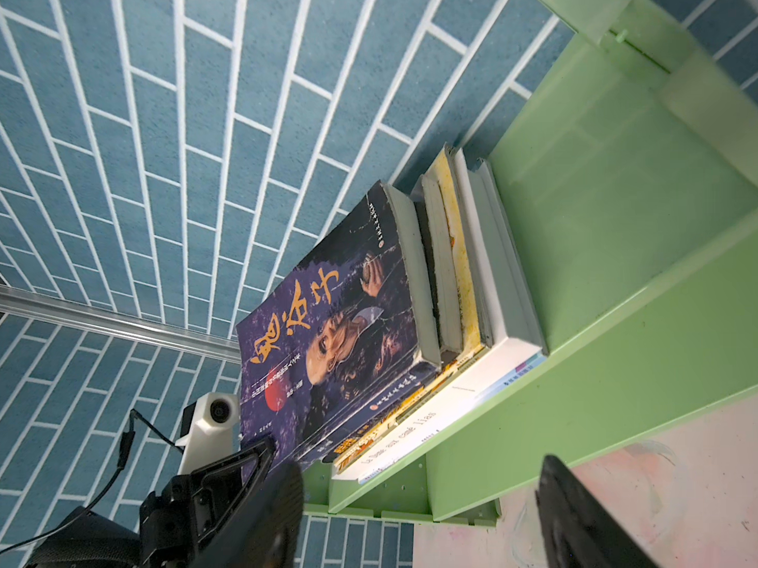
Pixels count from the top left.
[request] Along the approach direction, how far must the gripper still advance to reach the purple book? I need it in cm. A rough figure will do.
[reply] 14
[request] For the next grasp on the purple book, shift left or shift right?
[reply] left
